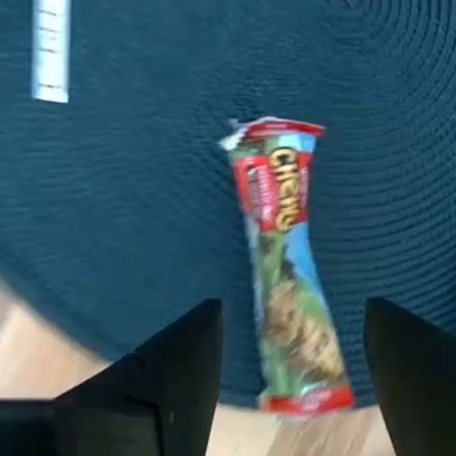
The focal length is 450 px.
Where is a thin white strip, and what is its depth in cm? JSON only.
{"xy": [51, 47], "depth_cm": 17.7}
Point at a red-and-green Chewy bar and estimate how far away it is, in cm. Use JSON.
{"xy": [286, 266], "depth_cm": 19.1}
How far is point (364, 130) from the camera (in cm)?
21.1
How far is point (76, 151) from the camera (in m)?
0.183
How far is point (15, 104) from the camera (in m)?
0.176
